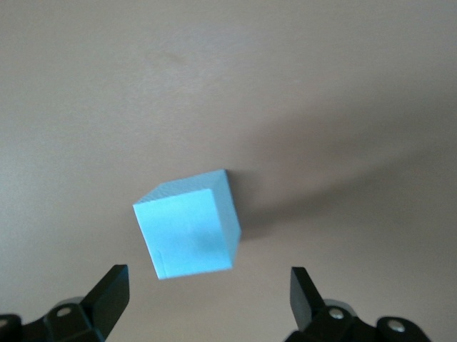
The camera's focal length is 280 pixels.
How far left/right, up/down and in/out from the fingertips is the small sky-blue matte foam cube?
Left 1.6 cm / up 2.6 cm / forward 2.0 cm.
